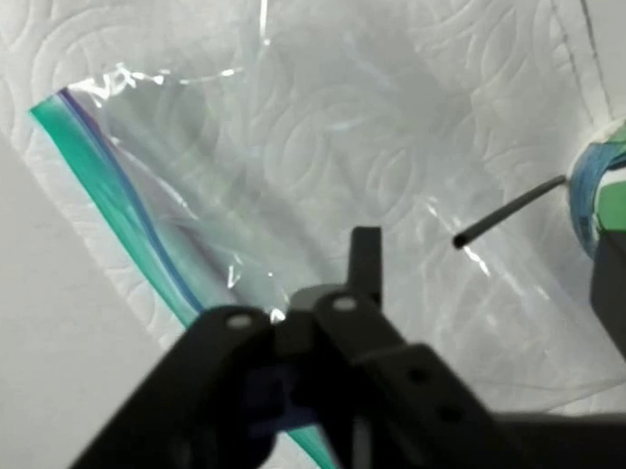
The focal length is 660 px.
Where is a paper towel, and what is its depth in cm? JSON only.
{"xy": [20, 21], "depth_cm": 19.5}
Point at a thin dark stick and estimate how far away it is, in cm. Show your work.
Pixel: (509, 212)
Opposite edges: (452, 245), (565, 175)
Size in the image = √((565 - 452)² + (245 - 175)²) = 133 px
Actual size ≈ 4.9 cm
Distance from the camera = focal length · actual size / size in the image = 660 · 4.9 / 133 = 24.3 cm
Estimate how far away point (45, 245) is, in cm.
22.3
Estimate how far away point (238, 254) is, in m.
0.234
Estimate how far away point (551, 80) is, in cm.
23.3
